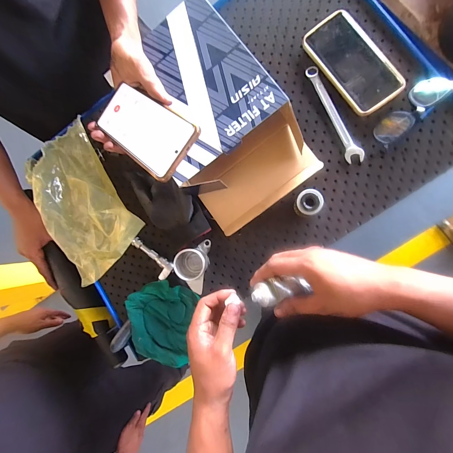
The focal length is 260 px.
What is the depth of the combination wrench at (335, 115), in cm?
42.4
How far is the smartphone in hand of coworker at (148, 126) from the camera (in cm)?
33.4
